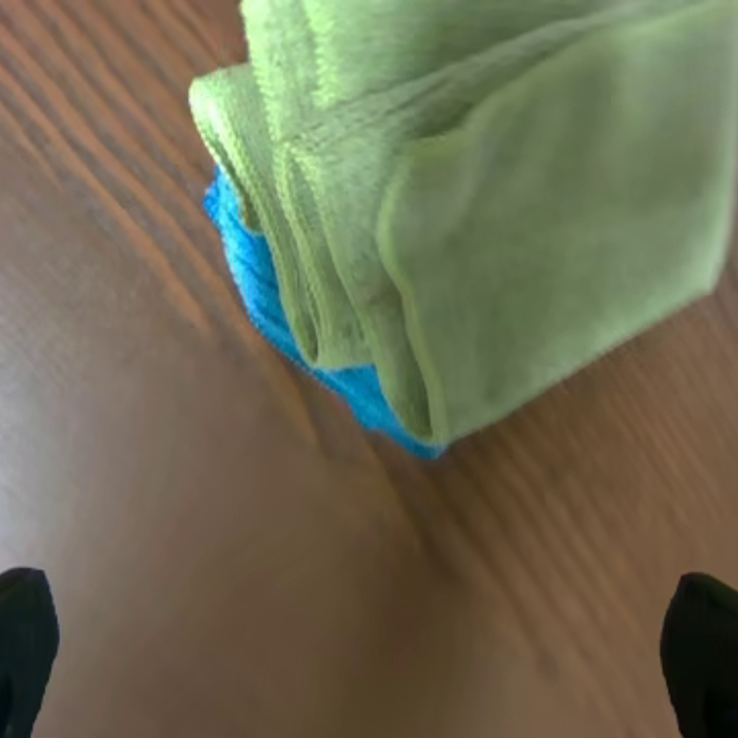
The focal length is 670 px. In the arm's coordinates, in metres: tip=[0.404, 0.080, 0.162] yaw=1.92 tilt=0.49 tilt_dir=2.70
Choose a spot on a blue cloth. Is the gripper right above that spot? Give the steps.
Blue cloth: pixel (259, 277)
Where the gripper would land: (191, 405)
Gap right in the image ≈ 0.020 m
Gap up in the image ≈ 0.049 m
Image right, in the arm's axes = (cos(yaw), sin(yaw)) = (cos(1.92), sin(1.92)) = (-0.342, 0.940)
Image up, in the arm's axes = (-sin(yaw), cos(yaw)) = (-0.940, -0.342)
Move = gap right × image right + gap up × image up = 0.020 × (-0.342, 0.940) + 0.049 × (-0.940, -0.342) = (-0.053, 0.002) m
Target = tip + move = (0.404, 0.080) + (-0.053, 0.002) = (0.351, 0.082) m
Length of the move = √((-0.053)² + 0.002²) = 0.053 m
Lined up (within 0.02 m)? 0.053 ≥ 0.02, so no
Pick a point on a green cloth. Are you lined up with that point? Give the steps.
Green cloth: pixel (474, 146)
Where the gripper would land: (191, 405)
Gap right in the image ≈ 0.062 m
Gap up in the image ≈ 0.084 m
Image right, in the arm's axes = (cos(yaw), sin(yaw)) = (cos(1.92), sin(1.92)) = (-0.342, 0.940)
Image up, in the arm's axes = (-sin(yaw), cos(yaw)) = (-0.940, -0.342)
Move = gap right × image right + gap up × image up = 0.062 × (-0.342, 0.940) + 0.084 × (-0.940, -0.342) = (-0.100, 0.030) m
Target = tip + move = (0.404, 0.080) + (-0.100, 0.030) = (0.304, 0.110) m
Length of the move = √((-0.100)² + 0.030²) = 0.104 m
Lined up (within 0.02 m)? 0.104 ≥ 0.02, so no
